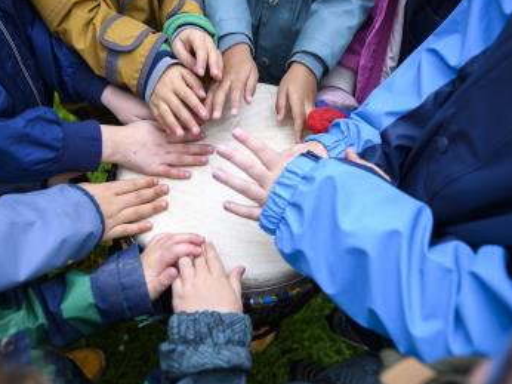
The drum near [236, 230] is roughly 30.0 centimetres across.
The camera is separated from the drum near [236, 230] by 93.0 centimetres.
